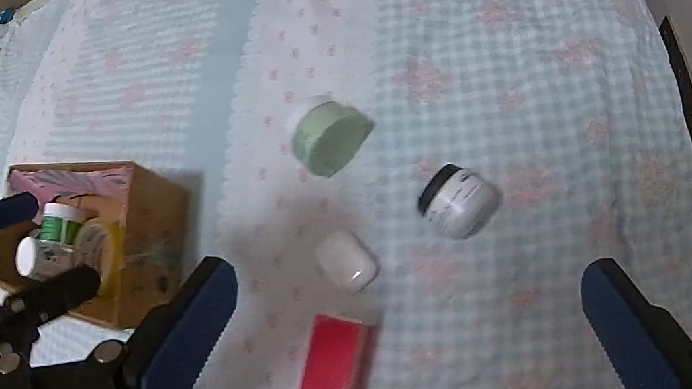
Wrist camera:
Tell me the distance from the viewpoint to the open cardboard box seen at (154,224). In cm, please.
34.6 centimeters

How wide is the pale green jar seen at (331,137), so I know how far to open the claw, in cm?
6.9 centimeters

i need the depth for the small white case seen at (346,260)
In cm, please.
35.4 centimeters

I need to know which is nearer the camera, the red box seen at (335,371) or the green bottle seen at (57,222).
the red box

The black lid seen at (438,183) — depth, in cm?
33.2 centimeters

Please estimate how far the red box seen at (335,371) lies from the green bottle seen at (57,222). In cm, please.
38.5 centimeters

